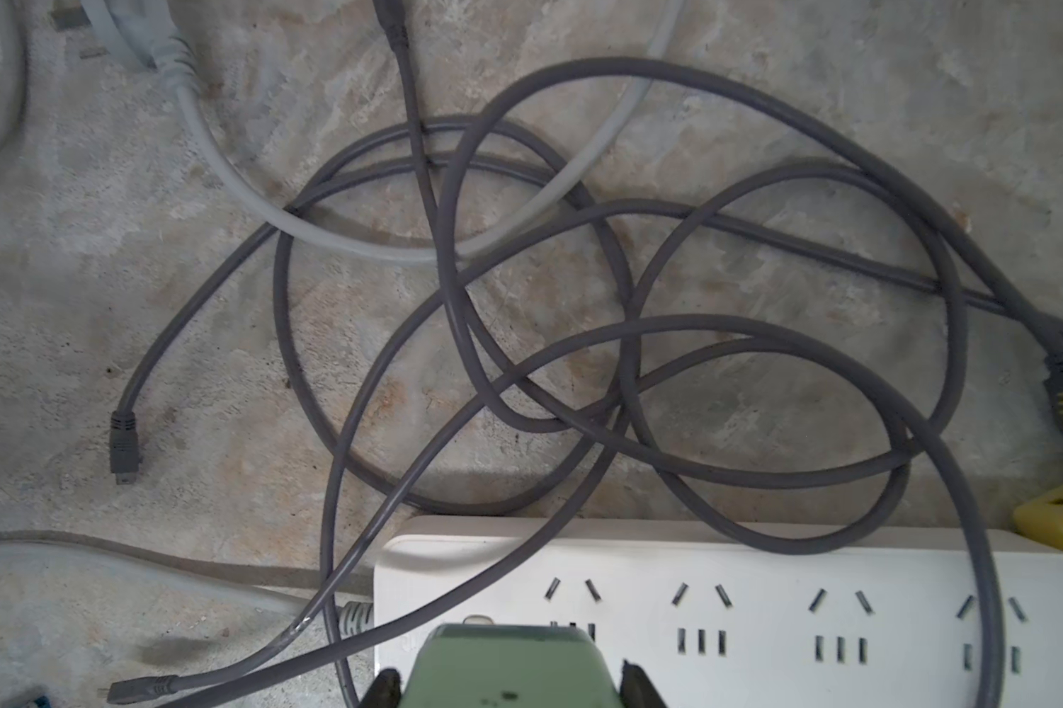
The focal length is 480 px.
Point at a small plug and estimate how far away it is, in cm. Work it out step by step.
Location: (123, 440)
Endpoints: (122, 413), (126, 483)
Span in the image = sqrt((126 - 122)^2 + (483 - 413)^2) = 70 px
Actual span ≈ 3.1 cm
Depth = focal length * actual span / span in the image = 480 * 3.1 / 70 = 21.3 cm
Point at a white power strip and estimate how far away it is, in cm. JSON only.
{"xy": [808, 661], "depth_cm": 15.3}
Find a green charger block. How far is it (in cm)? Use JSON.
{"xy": [510, 699], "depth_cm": 8.3}
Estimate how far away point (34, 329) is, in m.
0.229
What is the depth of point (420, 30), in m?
0.202
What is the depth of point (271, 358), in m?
0.212
